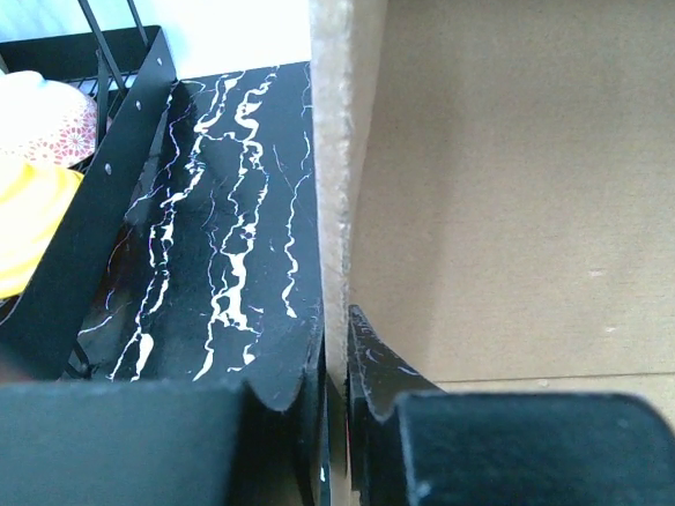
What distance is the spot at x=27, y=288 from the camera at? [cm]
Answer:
22.4
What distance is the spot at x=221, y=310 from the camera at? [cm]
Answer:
28.4
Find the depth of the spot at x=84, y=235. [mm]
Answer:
282
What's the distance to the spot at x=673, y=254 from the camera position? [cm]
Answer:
15.8
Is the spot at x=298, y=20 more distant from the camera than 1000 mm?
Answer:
No
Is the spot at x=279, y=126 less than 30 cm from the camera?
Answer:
No
